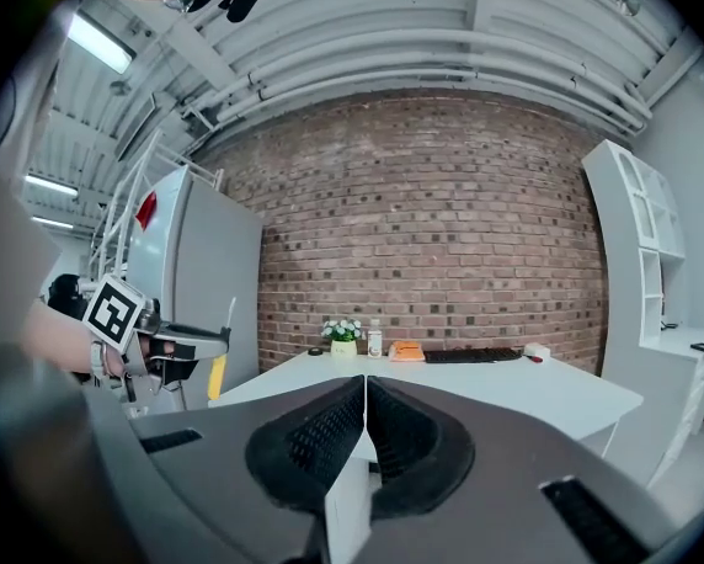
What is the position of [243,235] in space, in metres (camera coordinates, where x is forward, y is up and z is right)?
(0.907, 0.243, -0.574)

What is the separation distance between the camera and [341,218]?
996 mm

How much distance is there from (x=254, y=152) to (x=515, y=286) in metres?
1.99

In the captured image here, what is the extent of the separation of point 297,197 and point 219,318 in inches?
31.53

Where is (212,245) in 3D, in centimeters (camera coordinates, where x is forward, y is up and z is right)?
(71.6, 16.0, -61.0)

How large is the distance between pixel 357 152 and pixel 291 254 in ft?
2.41

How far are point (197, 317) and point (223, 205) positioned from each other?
508mm

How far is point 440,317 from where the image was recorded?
825 millimetres

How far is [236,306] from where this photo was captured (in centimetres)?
86.5

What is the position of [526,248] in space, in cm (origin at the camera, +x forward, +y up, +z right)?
(72.5, 18.4, 89.1)

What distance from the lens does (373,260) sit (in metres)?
0.93

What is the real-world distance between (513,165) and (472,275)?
742mm

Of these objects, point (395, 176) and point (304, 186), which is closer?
point (395, 176)

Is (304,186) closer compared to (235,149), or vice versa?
(304,186)

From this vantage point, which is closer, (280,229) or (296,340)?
(296,340)

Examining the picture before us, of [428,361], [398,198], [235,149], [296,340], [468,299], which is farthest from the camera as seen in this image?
[235,149]

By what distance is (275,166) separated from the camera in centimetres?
117.0

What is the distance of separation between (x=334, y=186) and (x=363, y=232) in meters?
0.35

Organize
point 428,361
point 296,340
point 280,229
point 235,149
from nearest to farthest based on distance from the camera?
point 428,361 < point 296,340 < point 280,229 < point 235,149

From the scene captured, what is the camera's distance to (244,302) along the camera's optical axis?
92.3 cm

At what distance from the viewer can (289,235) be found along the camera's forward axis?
107.6 cm

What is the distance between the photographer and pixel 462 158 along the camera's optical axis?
2.768 ft

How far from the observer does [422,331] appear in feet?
2.76
